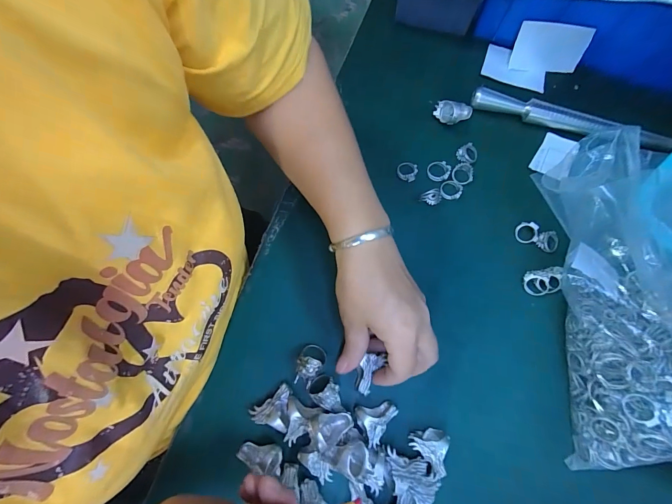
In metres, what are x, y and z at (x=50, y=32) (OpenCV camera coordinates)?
(-0.092, -0.071, 0.105)

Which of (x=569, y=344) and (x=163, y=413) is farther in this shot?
(x=569, y=344)

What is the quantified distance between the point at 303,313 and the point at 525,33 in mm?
387

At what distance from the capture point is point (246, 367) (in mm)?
311

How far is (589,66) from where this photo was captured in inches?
14.83

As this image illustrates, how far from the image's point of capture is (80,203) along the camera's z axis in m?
0.134

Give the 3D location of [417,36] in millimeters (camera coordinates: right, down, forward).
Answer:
(101, -265, 401)

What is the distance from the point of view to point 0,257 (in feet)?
0.388

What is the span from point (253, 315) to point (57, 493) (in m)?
0.177

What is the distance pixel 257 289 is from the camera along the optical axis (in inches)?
12.76

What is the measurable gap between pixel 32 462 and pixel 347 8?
162.4 centimetres

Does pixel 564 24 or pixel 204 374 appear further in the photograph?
pixel 564 24

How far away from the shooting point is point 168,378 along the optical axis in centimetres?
21.0

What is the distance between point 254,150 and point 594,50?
0.411 metres

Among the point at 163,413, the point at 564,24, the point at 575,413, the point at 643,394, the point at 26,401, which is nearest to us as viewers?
the point at 26,401

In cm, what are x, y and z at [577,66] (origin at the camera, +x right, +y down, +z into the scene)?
(27.9, -21.4, 37.6)

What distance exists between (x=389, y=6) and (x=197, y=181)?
13.90 inches

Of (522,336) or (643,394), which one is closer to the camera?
(643,394)

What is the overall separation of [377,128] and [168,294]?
286 mm

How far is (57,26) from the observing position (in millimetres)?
106

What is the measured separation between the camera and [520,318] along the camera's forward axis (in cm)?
31.5

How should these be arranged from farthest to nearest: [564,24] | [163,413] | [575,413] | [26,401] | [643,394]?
[564,24]
[575,413]
[643,394]
[163,413]
[26,401]

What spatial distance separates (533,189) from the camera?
347mm
